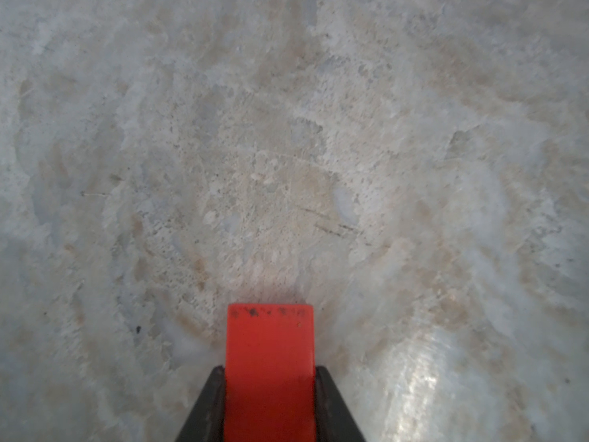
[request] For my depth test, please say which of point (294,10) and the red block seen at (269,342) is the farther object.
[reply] point (294,10)
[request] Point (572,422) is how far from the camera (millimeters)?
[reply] 103
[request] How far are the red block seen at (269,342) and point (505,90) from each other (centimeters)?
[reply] 14.5
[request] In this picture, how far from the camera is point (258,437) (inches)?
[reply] 3.3
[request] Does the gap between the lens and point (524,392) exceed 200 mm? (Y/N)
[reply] N
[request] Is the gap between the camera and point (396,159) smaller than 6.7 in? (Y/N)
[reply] Y
